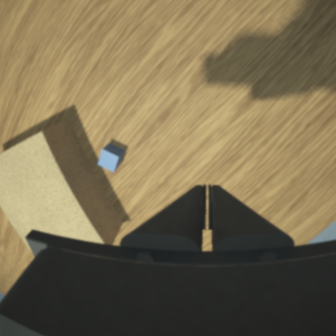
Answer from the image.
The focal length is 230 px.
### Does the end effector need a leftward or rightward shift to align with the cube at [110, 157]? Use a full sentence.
With respect to the fingers, the cube at [110, 157] is located on the left.

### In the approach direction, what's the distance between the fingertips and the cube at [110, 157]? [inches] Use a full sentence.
For the fingertips to be even with the cube at [110, 157], the arm must advance 4.1 in.

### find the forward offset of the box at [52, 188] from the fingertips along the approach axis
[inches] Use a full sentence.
Looking down the gripper's axis, the fingertips are behind the box at [52, 188] by 2.8 in.

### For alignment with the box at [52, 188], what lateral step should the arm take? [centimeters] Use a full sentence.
Taken left-right from the claw, the box at [52, 188] is located 15.9 cm left.

